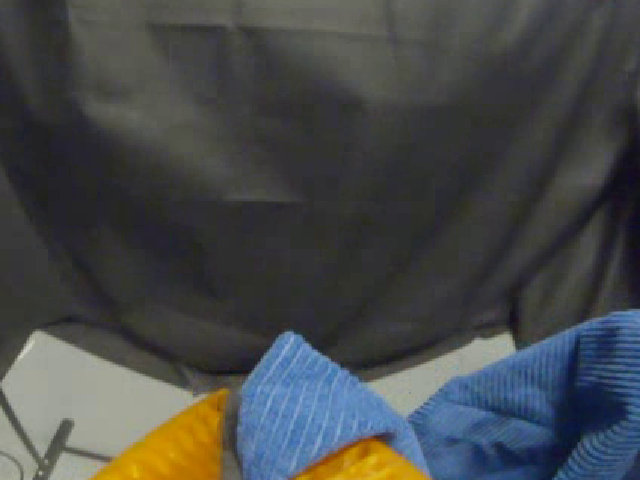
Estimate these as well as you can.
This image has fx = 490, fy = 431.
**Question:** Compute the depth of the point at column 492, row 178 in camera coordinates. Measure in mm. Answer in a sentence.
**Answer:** It's 1020 mm away.

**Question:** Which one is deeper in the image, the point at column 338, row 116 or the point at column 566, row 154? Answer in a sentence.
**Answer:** The point at column 566, row 154 lies farther out.

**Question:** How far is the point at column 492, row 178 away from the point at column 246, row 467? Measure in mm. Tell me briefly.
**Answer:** About 1022 mm apart.

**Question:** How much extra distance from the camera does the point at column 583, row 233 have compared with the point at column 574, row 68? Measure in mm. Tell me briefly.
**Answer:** By about 172 mm.

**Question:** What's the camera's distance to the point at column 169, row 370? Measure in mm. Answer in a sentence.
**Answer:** I'd say 1206 mm.

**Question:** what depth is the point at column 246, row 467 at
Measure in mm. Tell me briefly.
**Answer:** Maybe 101 mm.

